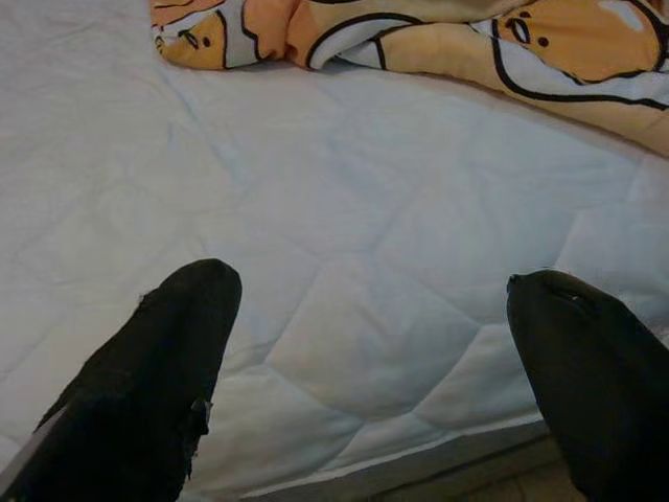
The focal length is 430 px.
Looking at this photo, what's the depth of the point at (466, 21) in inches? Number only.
15.9
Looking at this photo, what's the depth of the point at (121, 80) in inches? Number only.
19.4
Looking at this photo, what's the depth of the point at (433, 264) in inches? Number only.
11.7
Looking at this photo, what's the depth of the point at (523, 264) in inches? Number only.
11.6
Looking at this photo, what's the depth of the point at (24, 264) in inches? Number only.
13.4
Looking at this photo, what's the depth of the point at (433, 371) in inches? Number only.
11.7
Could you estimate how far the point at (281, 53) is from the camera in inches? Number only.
17.2
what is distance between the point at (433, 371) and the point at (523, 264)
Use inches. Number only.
3.8
